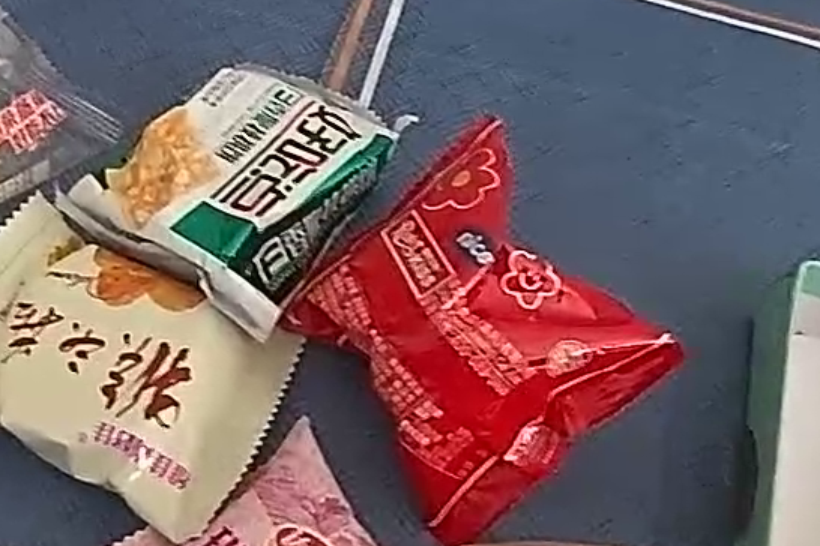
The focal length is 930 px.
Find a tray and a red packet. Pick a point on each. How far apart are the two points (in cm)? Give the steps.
Tray: at (772, 426), depth ≈ 20.6 cm
Red packet: at (487, 336), depth ≈ 18.7 cm
Offset across the image ≈ 7.1 cm
Depth offset = 20.6 − 18.7 = 1.9 cm
Total distance = √(offset across the image² + depth offset²) = √(7.1² + 1.9²) = 7.3 cm
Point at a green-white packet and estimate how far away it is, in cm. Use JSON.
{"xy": [254, 186], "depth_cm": 21.0}
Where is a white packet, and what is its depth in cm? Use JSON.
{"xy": [104, 374], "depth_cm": 19.0}
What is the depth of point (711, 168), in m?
0.263
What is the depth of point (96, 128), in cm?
23.9
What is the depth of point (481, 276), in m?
0.191
